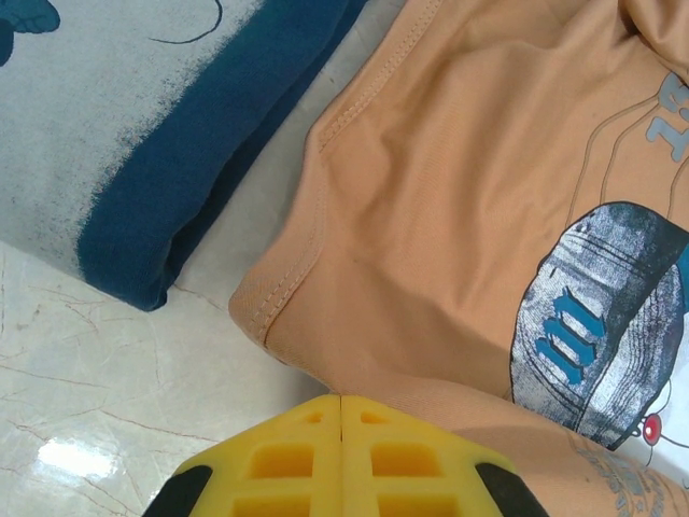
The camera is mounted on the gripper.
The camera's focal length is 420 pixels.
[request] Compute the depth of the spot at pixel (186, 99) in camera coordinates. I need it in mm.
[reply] Around 127 millimetres.
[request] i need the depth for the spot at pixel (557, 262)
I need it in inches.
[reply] Roughly 8.1 inches from the viewpoint.
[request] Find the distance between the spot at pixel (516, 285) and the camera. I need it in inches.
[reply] The spot at pixel (516, 285) sits about 7.8 inches away.
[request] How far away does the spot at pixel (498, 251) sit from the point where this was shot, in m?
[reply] Approximately 0.192 metres.
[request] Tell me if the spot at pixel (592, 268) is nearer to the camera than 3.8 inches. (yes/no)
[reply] No
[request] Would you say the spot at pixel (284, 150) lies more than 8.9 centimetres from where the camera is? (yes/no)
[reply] Yes
